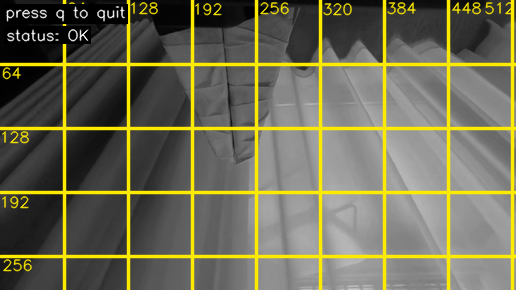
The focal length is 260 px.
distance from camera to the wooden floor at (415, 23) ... 106.6 cm
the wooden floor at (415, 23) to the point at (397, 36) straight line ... 7.9 cm
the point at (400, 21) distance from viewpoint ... 106.4 cm
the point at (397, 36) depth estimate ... 110.2 cm
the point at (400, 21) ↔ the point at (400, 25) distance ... 1.8 cm
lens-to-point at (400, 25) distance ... 107.3 cm
